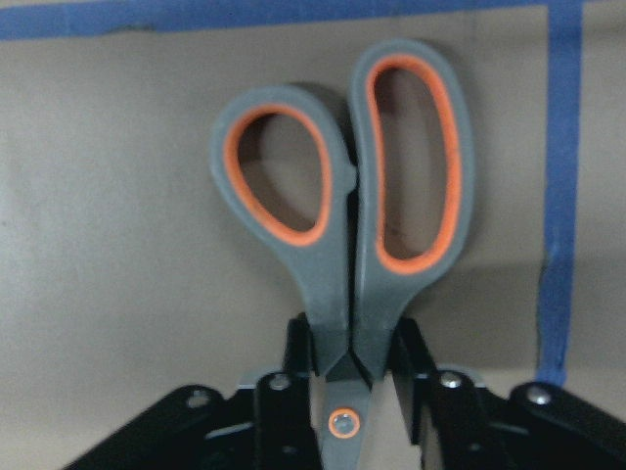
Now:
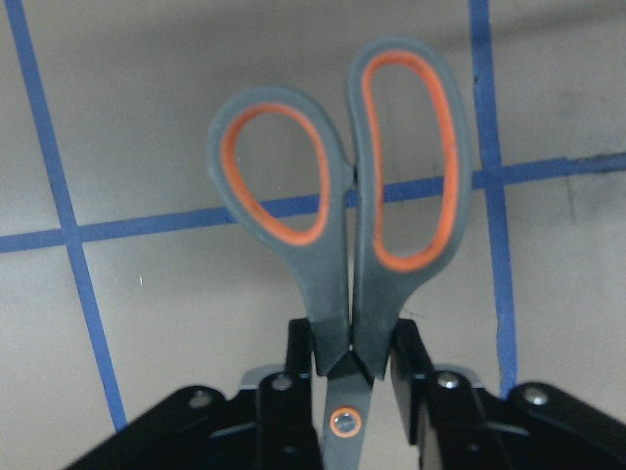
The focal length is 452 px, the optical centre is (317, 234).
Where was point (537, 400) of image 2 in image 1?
on the gripper
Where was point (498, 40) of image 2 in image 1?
out of view
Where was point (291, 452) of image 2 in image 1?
on the gripper
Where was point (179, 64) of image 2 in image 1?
out of view
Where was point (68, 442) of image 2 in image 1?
out of view
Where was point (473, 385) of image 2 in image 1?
on the gripper
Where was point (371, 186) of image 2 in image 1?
moved
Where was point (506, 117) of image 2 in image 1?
out of view
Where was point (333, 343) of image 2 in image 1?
moved
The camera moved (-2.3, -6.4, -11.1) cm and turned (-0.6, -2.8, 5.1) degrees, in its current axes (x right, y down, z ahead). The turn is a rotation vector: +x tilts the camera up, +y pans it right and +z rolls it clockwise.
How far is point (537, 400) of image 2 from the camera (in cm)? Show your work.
In image 1: it moves with the camera, so can't triangulate
Depth: about 10.2 cm
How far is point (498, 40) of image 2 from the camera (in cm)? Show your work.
In image 1: out of view, so can't triangulate
Depth: about 23.4 cm
